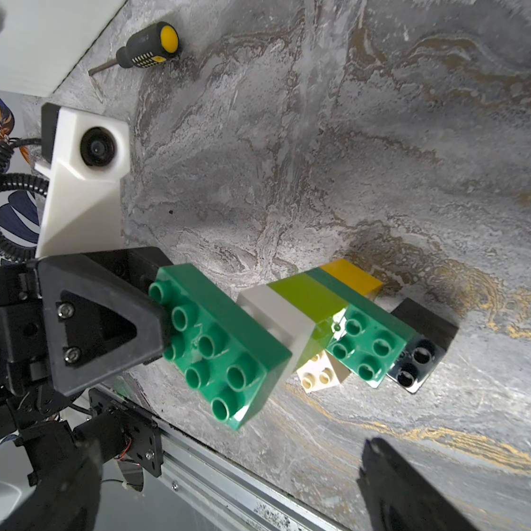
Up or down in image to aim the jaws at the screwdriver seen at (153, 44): up
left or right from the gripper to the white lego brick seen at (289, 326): right
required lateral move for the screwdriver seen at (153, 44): left
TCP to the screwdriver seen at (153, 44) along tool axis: 0.276 m
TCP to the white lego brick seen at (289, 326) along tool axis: 0.050 m
